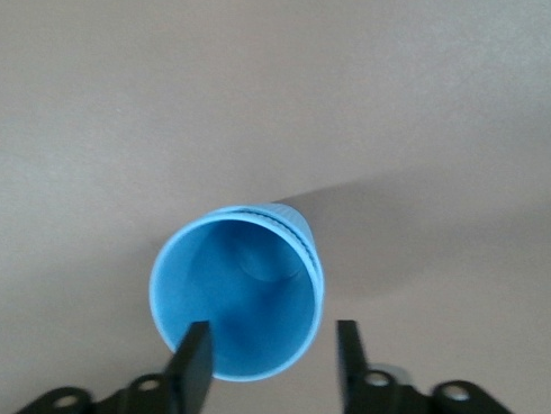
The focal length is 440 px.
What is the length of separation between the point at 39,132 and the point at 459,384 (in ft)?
1.13

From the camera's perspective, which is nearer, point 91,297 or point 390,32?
point 390,32

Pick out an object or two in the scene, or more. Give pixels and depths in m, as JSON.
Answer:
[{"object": "cup", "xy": [234, 300], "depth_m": 0.265}]

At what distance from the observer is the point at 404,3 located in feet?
0.94

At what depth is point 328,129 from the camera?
0.31 metres

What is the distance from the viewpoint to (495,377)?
1.055 ft

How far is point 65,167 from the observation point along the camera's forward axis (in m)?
0.35

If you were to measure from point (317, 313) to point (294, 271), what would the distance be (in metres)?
0.13

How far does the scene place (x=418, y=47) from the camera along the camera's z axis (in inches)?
11.45

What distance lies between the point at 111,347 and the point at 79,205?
0.392ft

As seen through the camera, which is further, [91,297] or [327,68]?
[91,297]

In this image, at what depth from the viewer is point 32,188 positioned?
0.35m

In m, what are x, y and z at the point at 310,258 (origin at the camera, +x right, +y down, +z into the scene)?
(0.016, 0.023, 0.196)

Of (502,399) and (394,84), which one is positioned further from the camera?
(502,399)

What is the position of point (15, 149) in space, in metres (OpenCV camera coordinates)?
(-0.204, -0.046, 0.350)

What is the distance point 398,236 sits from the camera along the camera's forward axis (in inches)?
12.42

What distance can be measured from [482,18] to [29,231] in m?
0.38

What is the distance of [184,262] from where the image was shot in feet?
0.74
